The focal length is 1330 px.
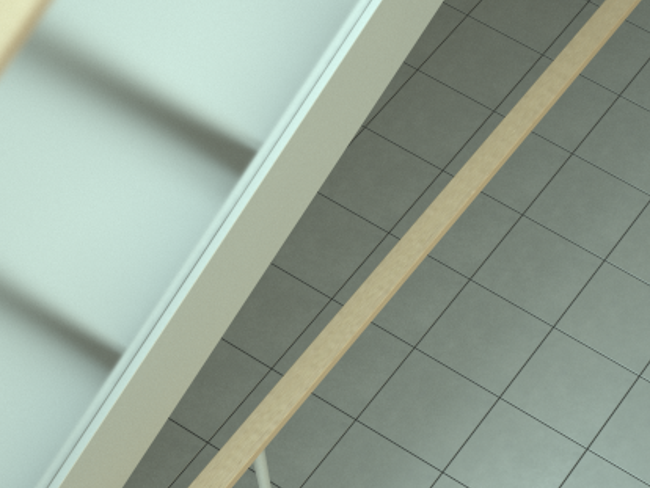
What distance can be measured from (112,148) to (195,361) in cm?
70

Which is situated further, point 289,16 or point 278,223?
point 278,223

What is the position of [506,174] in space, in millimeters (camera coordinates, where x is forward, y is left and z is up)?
(4692, -621, 229)

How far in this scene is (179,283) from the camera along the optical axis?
2.78 metres

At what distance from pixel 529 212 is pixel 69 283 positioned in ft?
7.97

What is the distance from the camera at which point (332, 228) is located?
4.58m

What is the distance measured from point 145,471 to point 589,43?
178cm

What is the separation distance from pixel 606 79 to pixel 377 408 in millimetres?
1584

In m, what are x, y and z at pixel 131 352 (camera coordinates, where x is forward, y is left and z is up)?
(2.74, 0.38, -0.22)

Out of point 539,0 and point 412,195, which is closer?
point 412,195

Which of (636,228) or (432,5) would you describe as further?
(636,228)

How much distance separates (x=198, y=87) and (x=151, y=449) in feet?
6.00

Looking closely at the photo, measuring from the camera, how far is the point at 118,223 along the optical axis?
2.50 metres

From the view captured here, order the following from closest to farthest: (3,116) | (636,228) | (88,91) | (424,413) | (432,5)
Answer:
(3,116), (88,91), (432,5), (424,413), (636,228)

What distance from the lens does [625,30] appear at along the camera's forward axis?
200 inches

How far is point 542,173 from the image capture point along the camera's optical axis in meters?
4.69

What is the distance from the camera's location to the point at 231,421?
415 centimetres

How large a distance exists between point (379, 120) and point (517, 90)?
507 mm

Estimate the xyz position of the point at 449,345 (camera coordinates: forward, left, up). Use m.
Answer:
(4.28, -0.39, -0.32)

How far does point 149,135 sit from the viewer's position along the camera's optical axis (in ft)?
8.08

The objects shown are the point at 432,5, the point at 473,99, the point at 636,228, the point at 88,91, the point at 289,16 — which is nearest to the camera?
the point at 88,91

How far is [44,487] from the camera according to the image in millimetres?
2684

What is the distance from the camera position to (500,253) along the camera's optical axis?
177 inches
